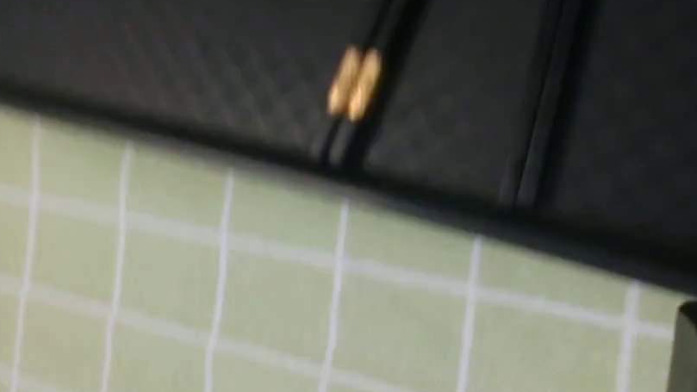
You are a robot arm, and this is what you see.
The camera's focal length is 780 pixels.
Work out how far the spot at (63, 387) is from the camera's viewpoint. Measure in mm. ~334 mm
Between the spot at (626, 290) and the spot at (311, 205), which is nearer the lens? the spot at (626, 290)
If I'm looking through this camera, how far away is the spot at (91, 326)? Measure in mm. ~327 mm
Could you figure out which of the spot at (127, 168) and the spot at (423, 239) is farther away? the spot at (127, 168)
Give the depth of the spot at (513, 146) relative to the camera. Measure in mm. ~244 mm
